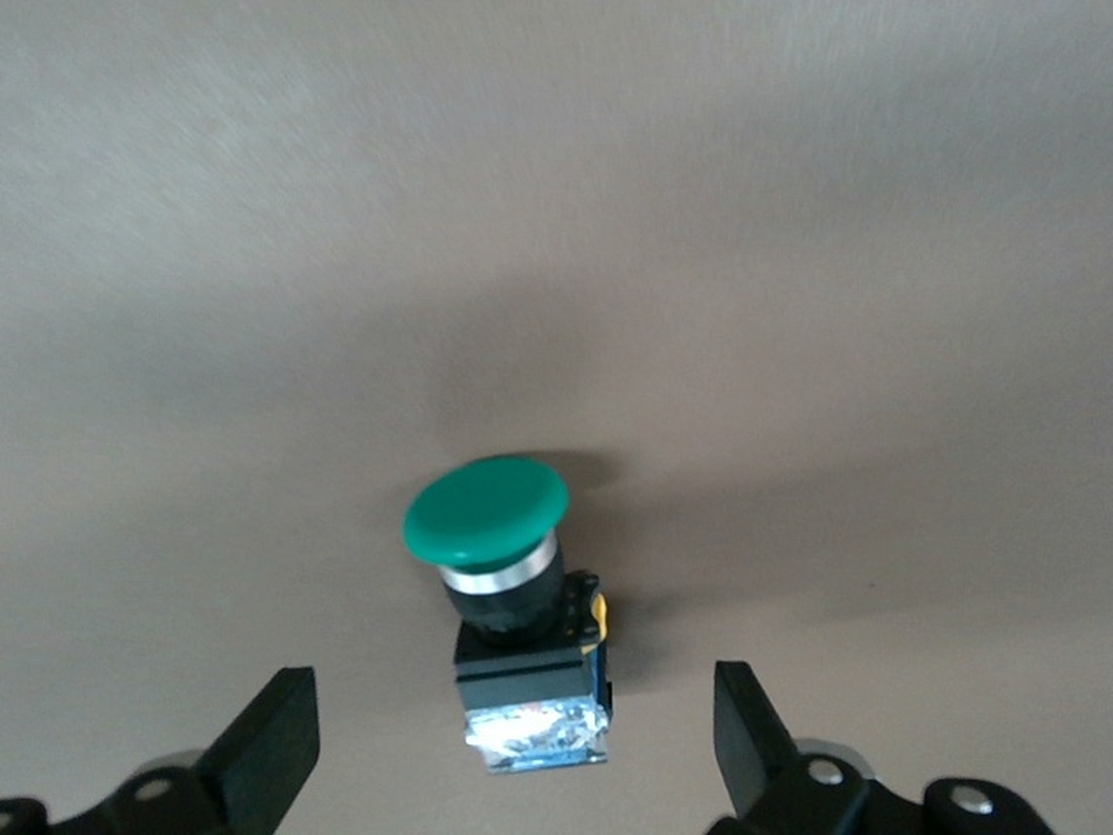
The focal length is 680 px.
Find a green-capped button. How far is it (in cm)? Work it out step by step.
Location: (484, 514)
Edges: (412, 552), (558, 479)
Size in pixels = sqrt((558 - 412)^2 + (552 - 479)^2) = 163 px
Real size: about 3.6 cm
Depth = focal length * real size / size in pixels = 680 * 3.6 / 163 = 15.0 cm
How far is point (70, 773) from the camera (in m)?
0.219
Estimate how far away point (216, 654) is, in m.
0.197
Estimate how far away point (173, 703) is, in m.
0.206
